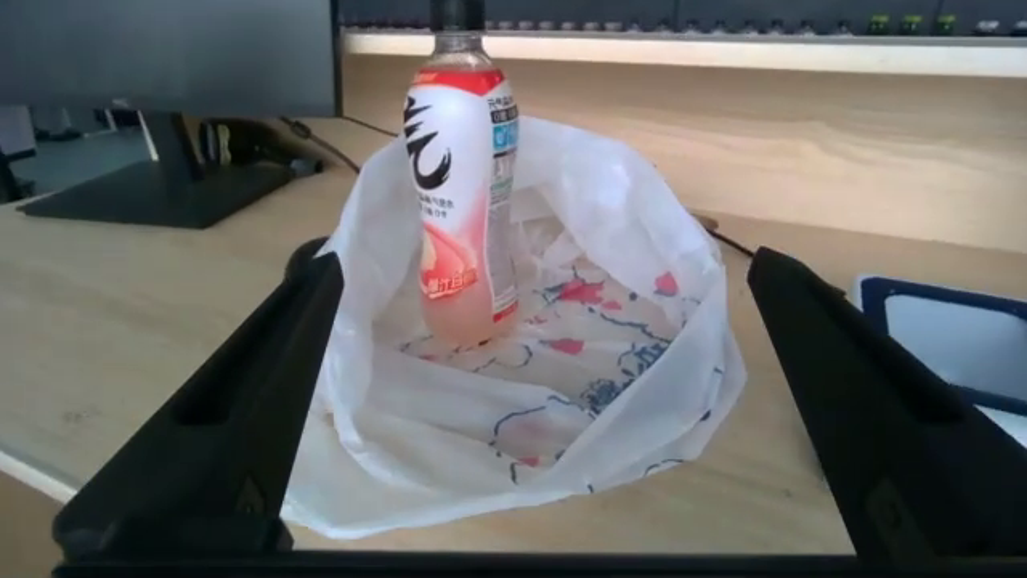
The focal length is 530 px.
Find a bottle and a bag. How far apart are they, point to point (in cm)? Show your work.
Bottle: pixel (461, 109), depth ~ 28.8 cm
Bag: pixel (536, 418), depth ~ 29.7 cm
Difference in the image plane ~ 17.5 cm
Depth difference = 29.7 - 28.8 = 0.9 cm
Straight-line distance = sqrt(difference in the image plane**2 + depth difference**2) = sqrt(17.5**2 + 0.9**2) = 17.5 cm
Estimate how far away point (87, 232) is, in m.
0.55
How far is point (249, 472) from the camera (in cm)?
7.5
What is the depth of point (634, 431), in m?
0.26
